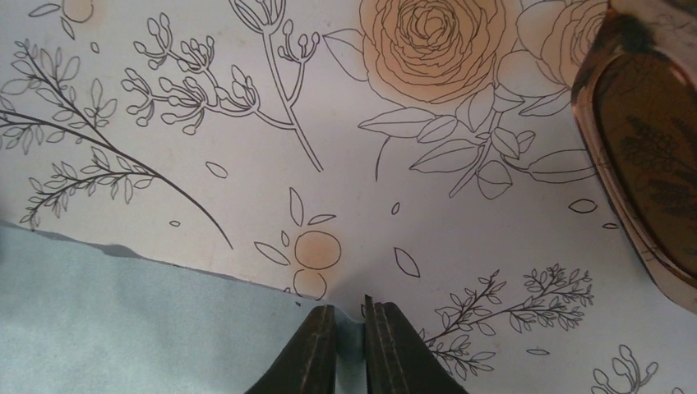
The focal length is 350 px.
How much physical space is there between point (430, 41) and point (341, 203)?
4.7cm

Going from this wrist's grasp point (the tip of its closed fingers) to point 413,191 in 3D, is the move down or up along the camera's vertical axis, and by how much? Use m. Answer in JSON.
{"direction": "up", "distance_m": 0.036}

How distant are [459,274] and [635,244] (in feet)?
0.142

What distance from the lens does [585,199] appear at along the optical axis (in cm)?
8.9

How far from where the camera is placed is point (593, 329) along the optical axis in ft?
0.302

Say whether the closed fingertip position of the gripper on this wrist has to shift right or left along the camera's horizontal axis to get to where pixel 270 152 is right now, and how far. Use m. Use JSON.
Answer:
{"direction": "left", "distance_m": 0.023}

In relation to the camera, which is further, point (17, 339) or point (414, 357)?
point (17, 339)

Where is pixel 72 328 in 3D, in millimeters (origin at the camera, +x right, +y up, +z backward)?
(-83, -38, -104)

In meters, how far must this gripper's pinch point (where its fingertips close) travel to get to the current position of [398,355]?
0.031

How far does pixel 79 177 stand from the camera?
0.100 metres

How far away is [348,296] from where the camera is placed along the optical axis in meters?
0.097

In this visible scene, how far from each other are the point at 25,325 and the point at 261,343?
0.073 meters

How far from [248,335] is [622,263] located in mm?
102

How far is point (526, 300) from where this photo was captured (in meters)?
0.093

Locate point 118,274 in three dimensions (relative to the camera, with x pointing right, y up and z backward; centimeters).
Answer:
(-6.7, -2.2, -10.1)

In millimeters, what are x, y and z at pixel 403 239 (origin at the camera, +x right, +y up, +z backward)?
(14, -10, -94)

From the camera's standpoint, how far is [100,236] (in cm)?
10.1

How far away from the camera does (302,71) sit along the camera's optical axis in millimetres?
92

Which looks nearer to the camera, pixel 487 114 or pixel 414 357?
pixel 414 357

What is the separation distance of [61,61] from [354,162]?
8.7cm

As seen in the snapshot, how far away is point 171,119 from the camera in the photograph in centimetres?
9.6

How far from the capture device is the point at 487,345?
9.5cm

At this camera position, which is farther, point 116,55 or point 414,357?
point 116,55

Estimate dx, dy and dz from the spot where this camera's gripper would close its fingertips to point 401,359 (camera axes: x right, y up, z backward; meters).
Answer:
(0.007, 0.005, 0.032)

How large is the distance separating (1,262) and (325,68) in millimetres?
112
